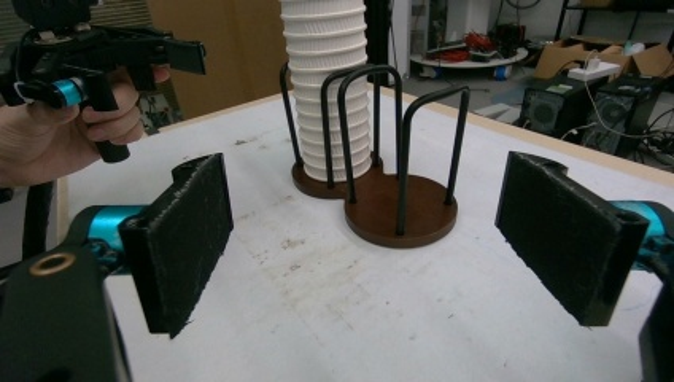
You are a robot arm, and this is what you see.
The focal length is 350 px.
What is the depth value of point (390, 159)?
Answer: 43.1 centimetres.
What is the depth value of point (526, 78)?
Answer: 266.1 centimetres.
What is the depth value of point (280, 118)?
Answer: 58.2 centimetres.
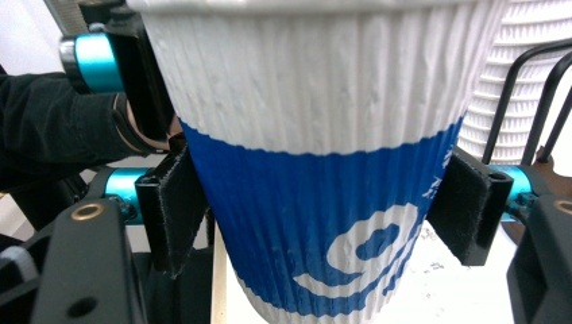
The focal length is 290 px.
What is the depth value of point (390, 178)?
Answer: 6.2 centimetres.
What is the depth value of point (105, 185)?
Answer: 8.1 centimetres.
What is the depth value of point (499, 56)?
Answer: 22.4 centimetres.
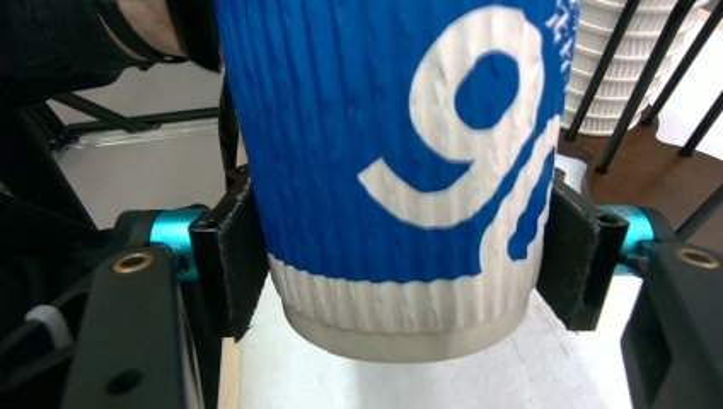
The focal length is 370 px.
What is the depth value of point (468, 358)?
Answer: 18.7 centimetres.
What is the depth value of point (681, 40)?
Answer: 23.3 centimetres.
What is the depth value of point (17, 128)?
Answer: 33.8 centimetres.
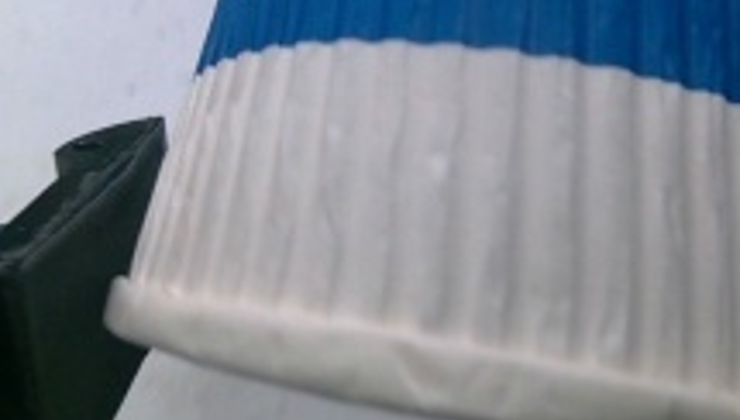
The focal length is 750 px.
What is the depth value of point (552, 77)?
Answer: 6.1 centimetres.
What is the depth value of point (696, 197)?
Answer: 6.1 centimetres.
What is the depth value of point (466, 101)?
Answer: 6.2 centimetres.
